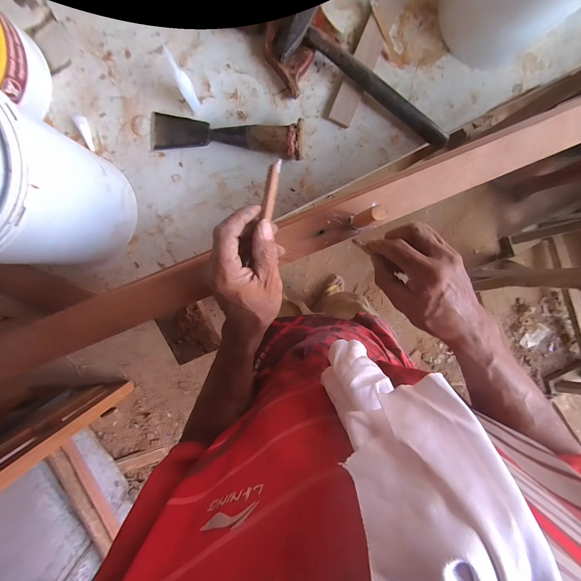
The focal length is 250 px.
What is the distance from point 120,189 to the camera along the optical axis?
36.7 cm

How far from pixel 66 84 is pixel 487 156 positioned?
61.0 centimetres

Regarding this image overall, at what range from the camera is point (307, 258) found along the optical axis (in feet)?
4.264

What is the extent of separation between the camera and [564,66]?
0.427 m

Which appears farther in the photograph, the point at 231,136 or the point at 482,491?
the point at 231,136

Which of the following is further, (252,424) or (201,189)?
(201,189)

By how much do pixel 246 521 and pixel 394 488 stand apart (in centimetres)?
11.1

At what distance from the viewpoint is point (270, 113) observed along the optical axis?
0.405 m

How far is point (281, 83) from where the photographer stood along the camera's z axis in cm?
39.7

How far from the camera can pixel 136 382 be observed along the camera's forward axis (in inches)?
51.53

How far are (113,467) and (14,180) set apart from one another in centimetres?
159.9

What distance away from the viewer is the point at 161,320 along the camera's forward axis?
47.2cm

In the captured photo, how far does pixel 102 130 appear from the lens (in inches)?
15.49

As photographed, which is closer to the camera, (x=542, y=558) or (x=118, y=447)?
(x=542, y=558)

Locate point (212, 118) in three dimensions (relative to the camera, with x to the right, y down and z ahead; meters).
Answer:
(-0.123, -0.273, 0.403)

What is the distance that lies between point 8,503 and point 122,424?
1.453 feet

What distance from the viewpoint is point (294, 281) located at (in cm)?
132.0

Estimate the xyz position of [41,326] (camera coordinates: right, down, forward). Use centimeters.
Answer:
(-31.3, 4.5, 31.8)

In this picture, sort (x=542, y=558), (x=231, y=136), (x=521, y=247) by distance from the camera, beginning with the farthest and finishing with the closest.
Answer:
(x=521, y=247) > (x=231, y=136) > (x=542, y=558)

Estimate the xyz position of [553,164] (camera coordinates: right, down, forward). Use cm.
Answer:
(113.6, -54.5, 109.3)

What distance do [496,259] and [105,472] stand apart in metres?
2.231

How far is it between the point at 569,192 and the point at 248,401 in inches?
73.00

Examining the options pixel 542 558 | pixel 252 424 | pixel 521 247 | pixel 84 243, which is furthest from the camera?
pixel 521 247
